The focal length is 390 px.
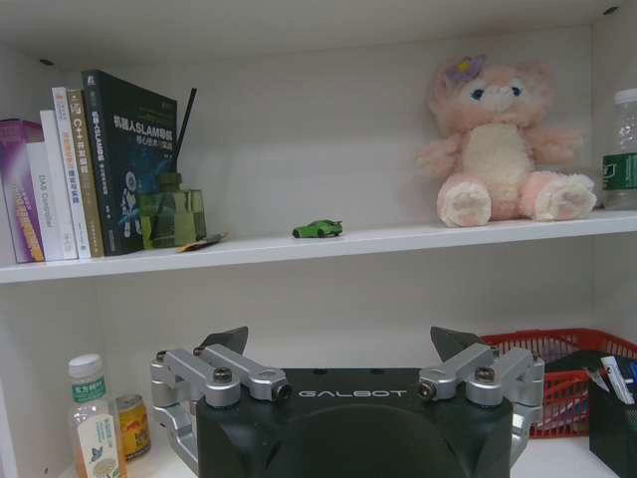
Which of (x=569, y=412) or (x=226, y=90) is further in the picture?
(x=226, y=90)

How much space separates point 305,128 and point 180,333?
0.460 metres

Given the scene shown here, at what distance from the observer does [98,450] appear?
1.786ft

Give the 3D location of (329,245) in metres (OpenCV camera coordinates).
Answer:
(0.012, 0.001, 0.502)

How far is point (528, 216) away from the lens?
0.571 meters

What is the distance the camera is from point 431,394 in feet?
0.450

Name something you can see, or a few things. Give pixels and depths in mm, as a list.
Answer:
- green toy car (317, 228): 567 mm
- pink plush (501, 145): 595 mm
- books (75, 170): 545 mm

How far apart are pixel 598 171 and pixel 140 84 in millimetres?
815

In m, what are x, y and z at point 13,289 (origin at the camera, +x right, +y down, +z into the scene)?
(-0.442, 0.064, 0.559)

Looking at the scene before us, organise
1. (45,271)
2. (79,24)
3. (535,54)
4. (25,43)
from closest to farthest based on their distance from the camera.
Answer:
(45,271) → (79,24) → (25,43) → (535,54)

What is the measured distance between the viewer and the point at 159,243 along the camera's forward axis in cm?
61.9

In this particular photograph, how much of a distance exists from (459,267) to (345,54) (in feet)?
1.464

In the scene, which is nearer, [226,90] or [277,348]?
[226,90]

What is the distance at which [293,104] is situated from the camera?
0.714m

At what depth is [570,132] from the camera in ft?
1.923

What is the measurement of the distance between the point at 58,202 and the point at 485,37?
75.0 centimetres

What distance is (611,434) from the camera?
52.9 centimetres

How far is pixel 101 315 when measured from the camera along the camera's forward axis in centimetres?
76.2
